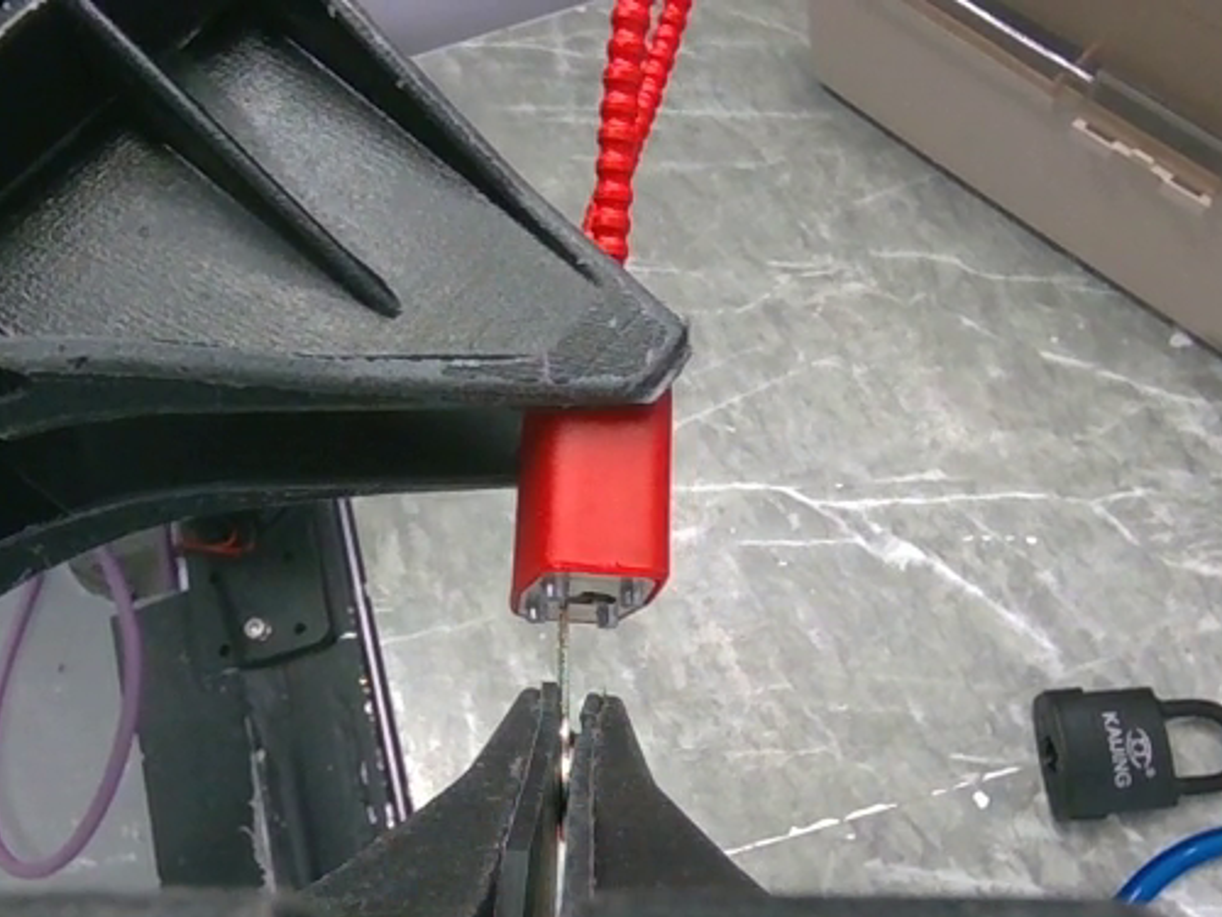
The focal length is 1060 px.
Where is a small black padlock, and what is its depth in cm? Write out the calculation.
Position in the image: (1101, 732)
Edge pixels: (1142, 688), (1145, 808)
Span in pixels = sqrt((1145 - 1142)^2 + (808 - 688)^2) = 120 px
Actual span ≈ 5.1 cm
Distance = focal length * actual span / span in pixels = 1060 * 5.1 / 120 = 45.0 cm
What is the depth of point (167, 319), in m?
0.128
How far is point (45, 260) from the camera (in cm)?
12.7
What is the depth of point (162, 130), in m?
0.130
